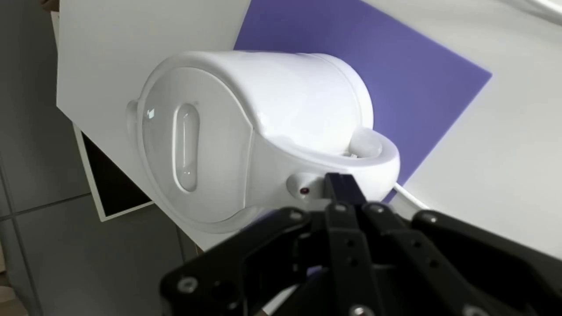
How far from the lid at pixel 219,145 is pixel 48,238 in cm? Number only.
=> 130.4
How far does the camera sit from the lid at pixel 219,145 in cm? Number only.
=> 20.1
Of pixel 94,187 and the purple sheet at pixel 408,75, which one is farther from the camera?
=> pixel 94,187
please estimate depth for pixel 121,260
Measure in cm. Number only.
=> 137.1
